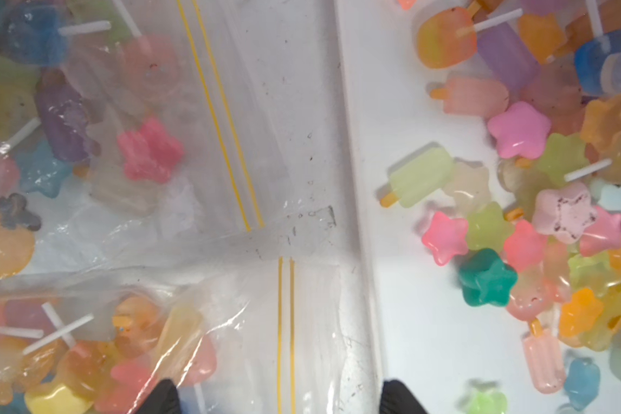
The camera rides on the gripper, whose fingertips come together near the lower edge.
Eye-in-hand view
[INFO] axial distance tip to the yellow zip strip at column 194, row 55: 90 mm.
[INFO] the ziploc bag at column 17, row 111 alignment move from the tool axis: Left by 99 mm / up by 53 mm.
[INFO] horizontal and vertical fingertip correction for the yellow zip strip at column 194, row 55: Left by 36 mm / up by 69 mm.
